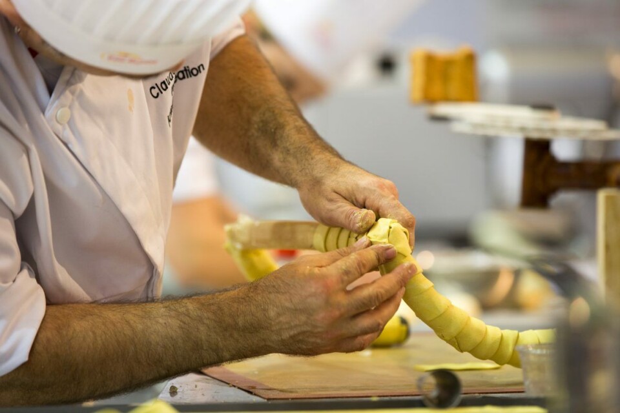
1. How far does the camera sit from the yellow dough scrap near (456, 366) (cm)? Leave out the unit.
159.0
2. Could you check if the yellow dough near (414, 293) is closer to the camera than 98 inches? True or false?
True.
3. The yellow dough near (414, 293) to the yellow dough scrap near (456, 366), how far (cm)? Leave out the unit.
16.7
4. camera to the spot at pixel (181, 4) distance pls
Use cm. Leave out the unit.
127.8
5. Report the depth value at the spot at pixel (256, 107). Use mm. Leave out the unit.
1780
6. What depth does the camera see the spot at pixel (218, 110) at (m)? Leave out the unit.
1.811
